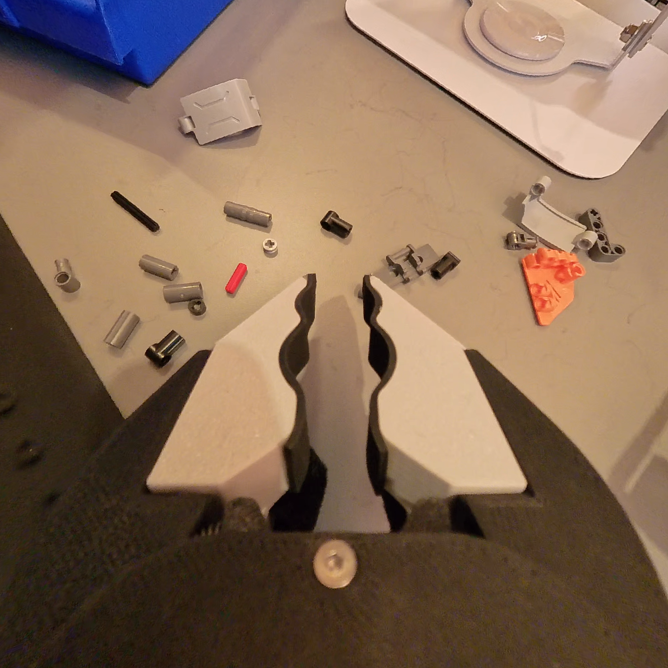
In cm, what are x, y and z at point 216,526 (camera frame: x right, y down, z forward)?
(-2.0, 3.3, 6.5)

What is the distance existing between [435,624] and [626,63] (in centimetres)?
37.8

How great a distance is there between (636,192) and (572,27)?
154mm

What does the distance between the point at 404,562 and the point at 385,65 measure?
28.8cm

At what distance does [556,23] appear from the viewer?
0.25m

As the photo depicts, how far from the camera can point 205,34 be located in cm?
23.4

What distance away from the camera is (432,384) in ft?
0.28

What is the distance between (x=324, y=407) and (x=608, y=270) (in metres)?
0.18

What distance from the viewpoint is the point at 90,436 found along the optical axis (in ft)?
0.46

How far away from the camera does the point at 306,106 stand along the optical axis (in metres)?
0.22

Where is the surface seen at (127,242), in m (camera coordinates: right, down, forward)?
(-0.103, -0.046, 0.181)

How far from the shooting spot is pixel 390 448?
7.1 centimetres

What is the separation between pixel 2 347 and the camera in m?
0.14

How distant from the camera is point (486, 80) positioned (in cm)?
23.8

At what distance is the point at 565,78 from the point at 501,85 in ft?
0.17

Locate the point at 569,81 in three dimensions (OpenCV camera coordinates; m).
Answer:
(0.167, -0.180, 0.245)

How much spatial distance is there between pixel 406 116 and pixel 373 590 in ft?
0.83

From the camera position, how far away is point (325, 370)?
0.17m
